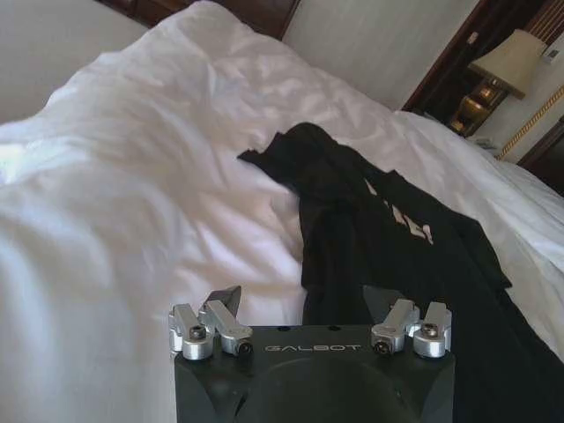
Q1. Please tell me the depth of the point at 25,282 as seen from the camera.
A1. Measured from the camera, the point at 25,282 is 18.1 cm away.

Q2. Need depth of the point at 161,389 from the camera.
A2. The point at 161,389 is at a depth of 21.2 cm.

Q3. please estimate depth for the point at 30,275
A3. The point at 30,275 has a depth from the camera of 18.5 cm.

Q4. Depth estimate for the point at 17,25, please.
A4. Looking through the camera, the point at 17,25 is about 85.1 cm away.

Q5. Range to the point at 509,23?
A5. The z-distance from the camera to the point at 509,23 is 307.9 cm.

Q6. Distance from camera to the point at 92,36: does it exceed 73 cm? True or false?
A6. True.

